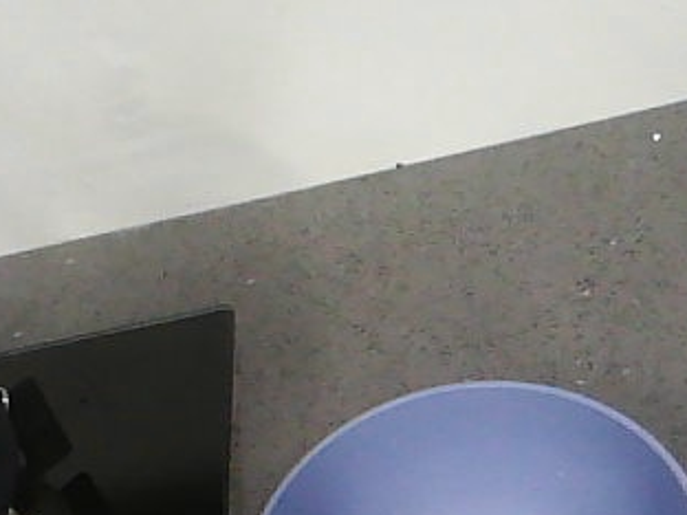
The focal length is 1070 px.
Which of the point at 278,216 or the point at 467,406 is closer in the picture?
the point at 467,406

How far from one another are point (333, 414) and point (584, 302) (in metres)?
0.13

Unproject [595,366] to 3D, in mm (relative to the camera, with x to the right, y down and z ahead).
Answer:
(115, 50, 487)

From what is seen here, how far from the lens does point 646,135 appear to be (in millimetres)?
613

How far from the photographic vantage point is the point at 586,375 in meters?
0.48

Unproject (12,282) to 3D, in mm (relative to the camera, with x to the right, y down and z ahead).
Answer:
(-196, 15, 645)

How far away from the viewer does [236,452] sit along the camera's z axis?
49.8cm

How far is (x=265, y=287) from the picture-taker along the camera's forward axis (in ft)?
1.93

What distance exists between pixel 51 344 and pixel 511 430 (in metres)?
0.29

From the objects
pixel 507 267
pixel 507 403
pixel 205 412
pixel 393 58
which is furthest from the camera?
pixel 393 58

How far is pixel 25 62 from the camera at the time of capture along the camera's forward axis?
0.59 m

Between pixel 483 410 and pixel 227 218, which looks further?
pixel 227 218

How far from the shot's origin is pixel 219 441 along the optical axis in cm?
49.9

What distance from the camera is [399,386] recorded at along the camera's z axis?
0.51m

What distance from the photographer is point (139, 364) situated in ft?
1.82

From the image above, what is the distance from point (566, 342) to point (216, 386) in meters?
0.17

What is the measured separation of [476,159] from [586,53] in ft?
0.28

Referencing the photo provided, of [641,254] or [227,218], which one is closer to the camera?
[641,254]

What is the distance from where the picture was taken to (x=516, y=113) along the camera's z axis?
0.64 metres

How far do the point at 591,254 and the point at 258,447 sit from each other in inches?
7.69

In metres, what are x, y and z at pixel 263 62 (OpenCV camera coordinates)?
(-0.044, -0.108, 0.608)

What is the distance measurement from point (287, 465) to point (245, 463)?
0.02m

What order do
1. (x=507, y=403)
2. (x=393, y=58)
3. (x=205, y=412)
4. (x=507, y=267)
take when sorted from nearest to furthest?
(x=507, y=403)
(x=205, y=412)
(x=507, y=267)
(x=393, y=58)
